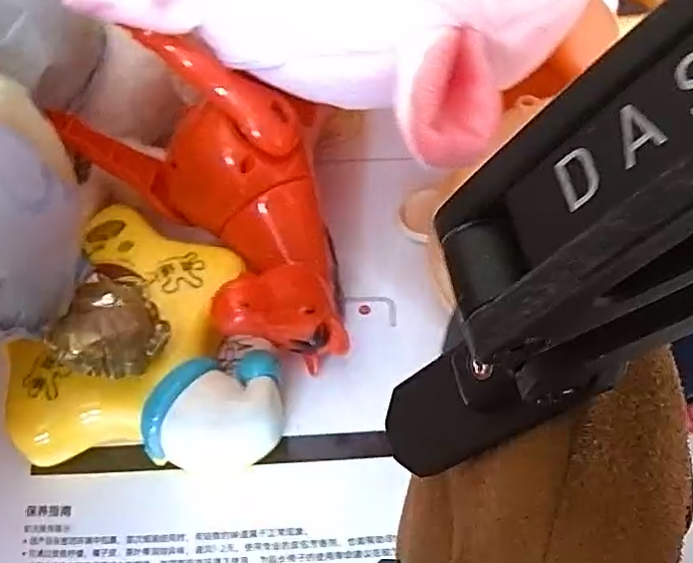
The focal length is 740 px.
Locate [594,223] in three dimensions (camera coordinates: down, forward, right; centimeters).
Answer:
(-0.6, 6.5, 2.2)

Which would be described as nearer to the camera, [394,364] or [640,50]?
[640,50]

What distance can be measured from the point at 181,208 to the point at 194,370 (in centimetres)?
6.8

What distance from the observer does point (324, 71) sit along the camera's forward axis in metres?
0.233

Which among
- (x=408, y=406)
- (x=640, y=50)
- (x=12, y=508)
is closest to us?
(x=640, y=50)

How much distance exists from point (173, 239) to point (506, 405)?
0.202 metres

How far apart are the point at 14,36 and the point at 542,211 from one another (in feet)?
0.704

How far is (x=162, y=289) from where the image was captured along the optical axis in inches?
9.70

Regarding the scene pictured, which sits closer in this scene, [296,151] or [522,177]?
[522,177]

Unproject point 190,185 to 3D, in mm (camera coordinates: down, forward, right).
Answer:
(-35, 263, -57)

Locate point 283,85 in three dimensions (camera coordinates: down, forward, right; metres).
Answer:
(-0.069, 0.253, -0.024)

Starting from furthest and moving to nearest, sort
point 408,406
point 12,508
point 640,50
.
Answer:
point 12,508, point 408,406, point 640,50

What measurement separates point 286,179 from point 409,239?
64mm

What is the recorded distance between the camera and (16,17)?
0.220m

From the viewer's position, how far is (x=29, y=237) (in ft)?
0.625

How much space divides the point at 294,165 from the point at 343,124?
0.292 feet

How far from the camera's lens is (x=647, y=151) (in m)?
0.060

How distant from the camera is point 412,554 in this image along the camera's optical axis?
0.391 feet

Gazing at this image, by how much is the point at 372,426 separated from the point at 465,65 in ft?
0.404

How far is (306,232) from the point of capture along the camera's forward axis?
261mm

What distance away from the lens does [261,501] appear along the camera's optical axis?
230 millimetres

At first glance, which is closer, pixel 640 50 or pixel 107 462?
pixel 640 50

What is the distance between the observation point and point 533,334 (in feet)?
0.248
